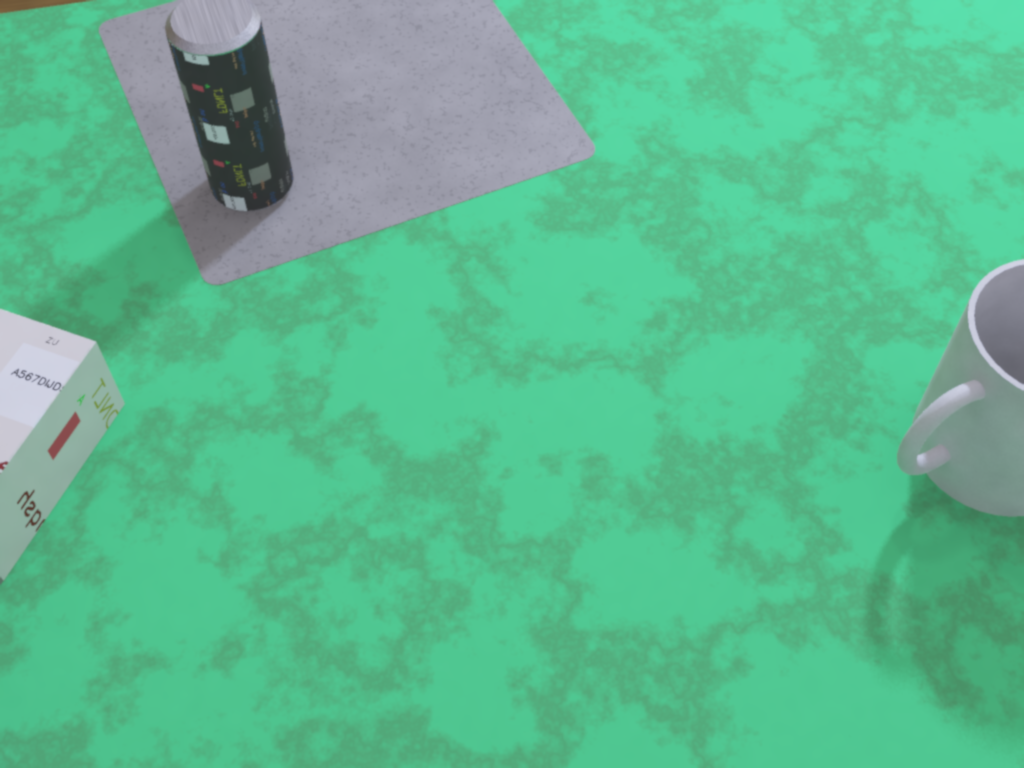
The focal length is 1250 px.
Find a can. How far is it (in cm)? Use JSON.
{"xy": [231, 101], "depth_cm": 71.1}
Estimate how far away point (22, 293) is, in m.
0.755
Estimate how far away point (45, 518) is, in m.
0.666
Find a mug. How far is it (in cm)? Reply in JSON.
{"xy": [983, 399], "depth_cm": 61.0}
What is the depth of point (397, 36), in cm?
88.6
